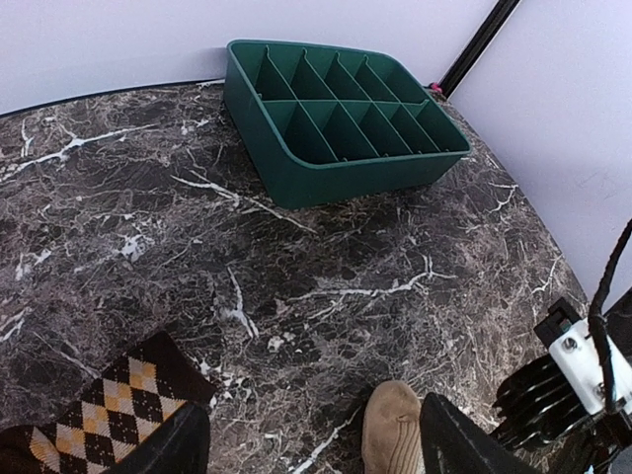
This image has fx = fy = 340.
Q1. Which is at less depth: the spot at 180,174 or the spot at 550,27?
A1. the spot at 180,174

Q2. Work out whether the spot at 23,354 or the spot at 52,39 is the more distant one.
A2. the spot at 52,39

Q3. checking depth order, the spot at 264,324 or the spot at 331,112 nearer the camera?
A3. the spot at 264,324

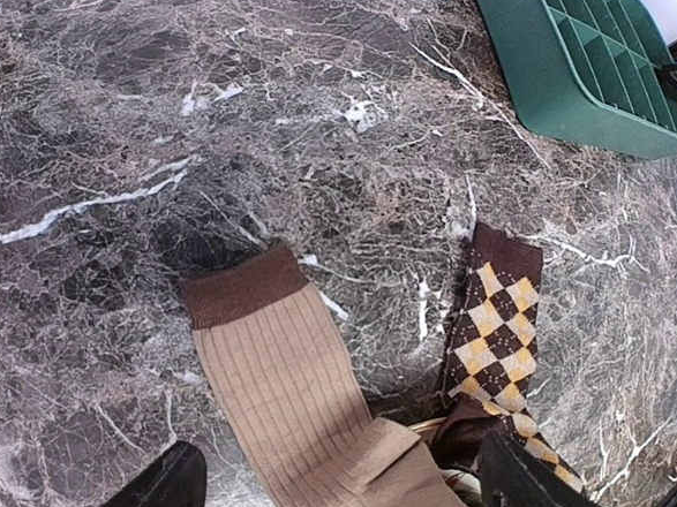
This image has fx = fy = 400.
Q4. Which is at less depth: the spot at 484,498 or the spot at 66,248?
A4. the spot at 484,498

Q5. Work out whether the spot at 91,172 or the spot at 448,263 is the more distant one.
A5. the spot at 448,263

Q6. checking depth order, the spot at 25,417 or the spot at 616,123 nearer the camera?
A6. the spot at 25,417

